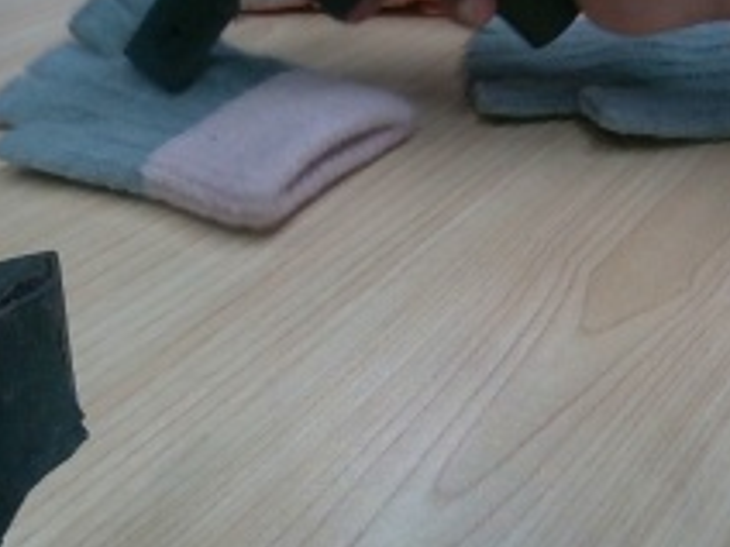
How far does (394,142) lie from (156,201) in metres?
0.082

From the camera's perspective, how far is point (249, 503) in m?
0.151

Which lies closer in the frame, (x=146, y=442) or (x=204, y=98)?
(x=146, y=442)

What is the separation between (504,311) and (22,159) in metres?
0.174

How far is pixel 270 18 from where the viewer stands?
363 millimetres

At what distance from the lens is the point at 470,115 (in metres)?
0.272

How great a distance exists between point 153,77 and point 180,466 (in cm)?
15.6

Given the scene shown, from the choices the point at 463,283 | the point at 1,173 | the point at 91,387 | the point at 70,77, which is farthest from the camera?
the point at 70,77

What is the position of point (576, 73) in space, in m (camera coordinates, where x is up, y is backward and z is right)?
(0.072, -0.266, 0.076)

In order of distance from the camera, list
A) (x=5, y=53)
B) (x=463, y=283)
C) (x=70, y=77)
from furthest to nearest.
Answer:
(x=5, y=53)
(x=70, y=77)
(x=463, y=283)

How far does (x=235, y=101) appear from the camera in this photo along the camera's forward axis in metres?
0.267

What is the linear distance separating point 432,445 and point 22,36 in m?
0.323

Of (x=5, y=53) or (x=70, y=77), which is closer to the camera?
(x=70, y=77)

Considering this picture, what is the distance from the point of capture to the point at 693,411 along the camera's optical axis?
16.1 centimetres

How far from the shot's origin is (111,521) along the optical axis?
150 mm

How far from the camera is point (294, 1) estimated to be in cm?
35.9

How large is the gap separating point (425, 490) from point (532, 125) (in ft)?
0.507

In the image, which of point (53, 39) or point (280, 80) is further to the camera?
point (53, 39)

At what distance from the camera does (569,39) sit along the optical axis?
0.292 metres

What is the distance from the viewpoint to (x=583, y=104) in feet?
0.833

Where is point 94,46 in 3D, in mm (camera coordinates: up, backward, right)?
(88, -288, -105)

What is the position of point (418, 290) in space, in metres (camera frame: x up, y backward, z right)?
(-0.004, -0.198, 0.014)

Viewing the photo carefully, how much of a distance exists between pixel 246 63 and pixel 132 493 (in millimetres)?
183
